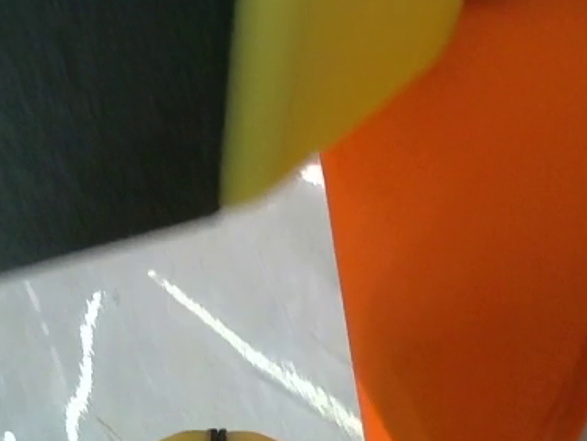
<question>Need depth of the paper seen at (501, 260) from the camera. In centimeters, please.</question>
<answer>9.5cm</answer>
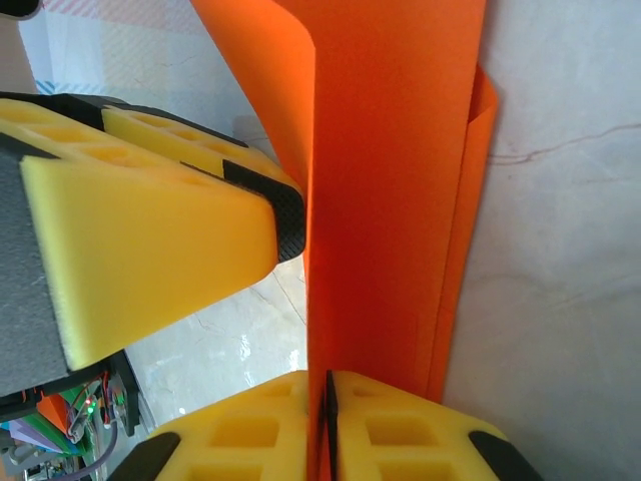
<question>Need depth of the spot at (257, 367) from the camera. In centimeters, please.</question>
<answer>14.3cm</answer>
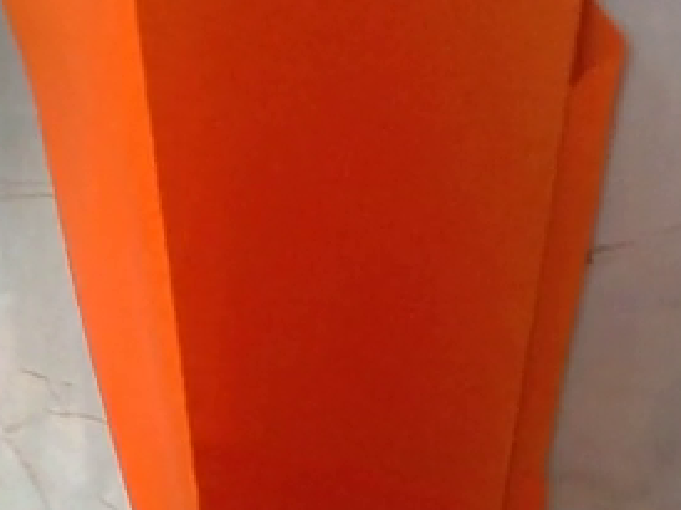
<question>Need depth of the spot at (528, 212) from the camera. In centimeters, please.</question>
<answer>8.3cm</answer>
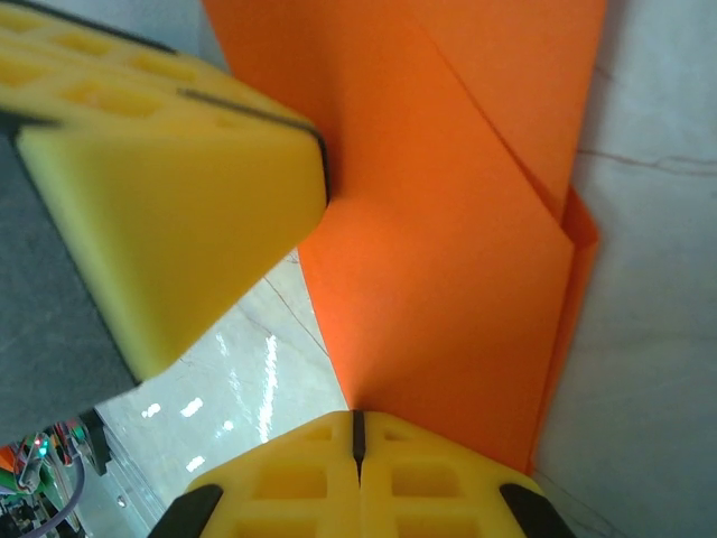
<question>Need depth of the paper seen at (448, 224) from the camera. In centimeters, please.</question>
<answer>6.0cm</answer>
